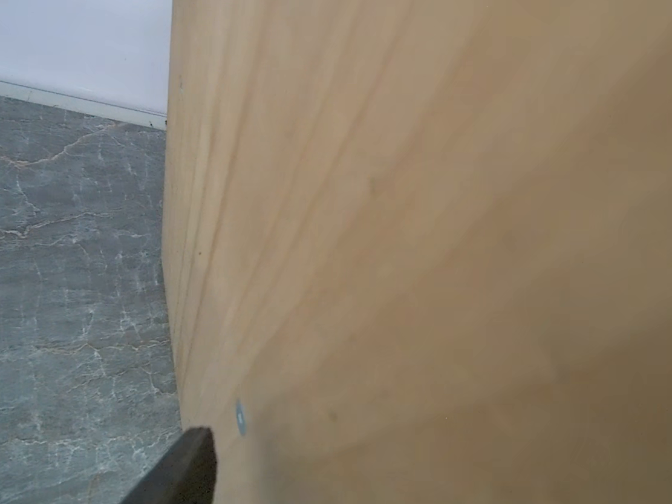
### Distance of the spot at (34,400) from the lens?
About 28.3 cm

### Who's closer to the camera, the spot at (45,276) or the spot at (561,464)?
The spot at (561,464)

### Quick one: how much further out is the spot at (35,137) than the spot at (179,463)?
About 28.2 cm

